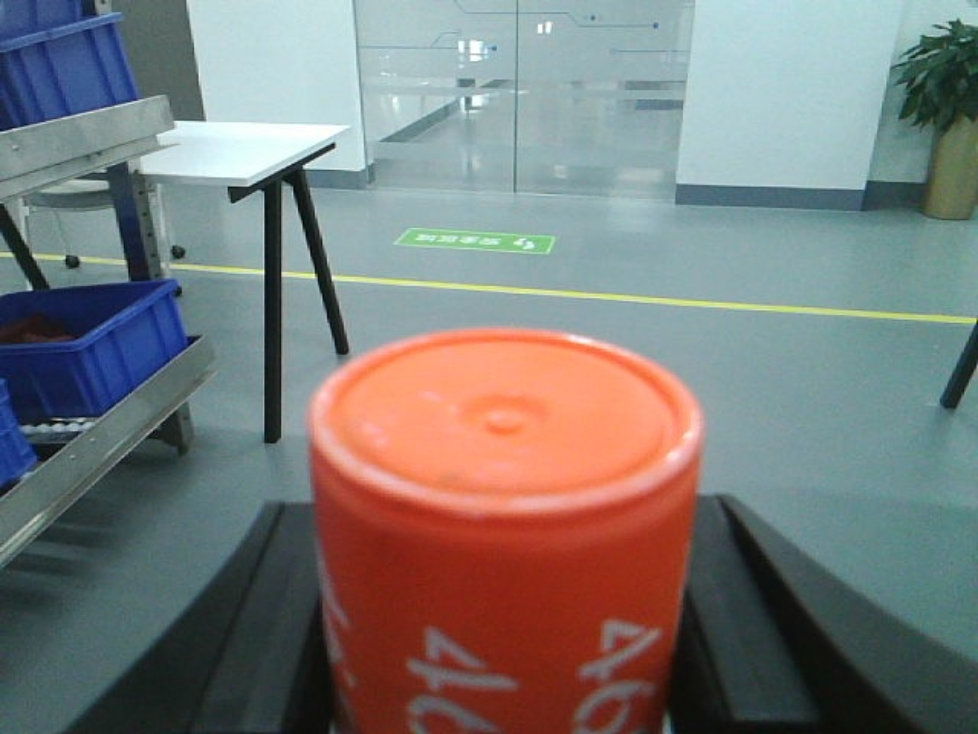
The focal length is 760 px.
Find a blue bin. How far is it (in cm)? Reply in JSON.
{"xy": [66, 69], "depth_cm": 130.6}
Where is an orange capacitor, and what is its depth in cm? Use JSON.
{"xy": [508, 473], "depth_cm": 7.5}
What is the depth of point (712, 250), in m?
3.502
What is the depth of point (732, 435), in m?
2.068
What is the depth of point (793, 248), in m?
3.512
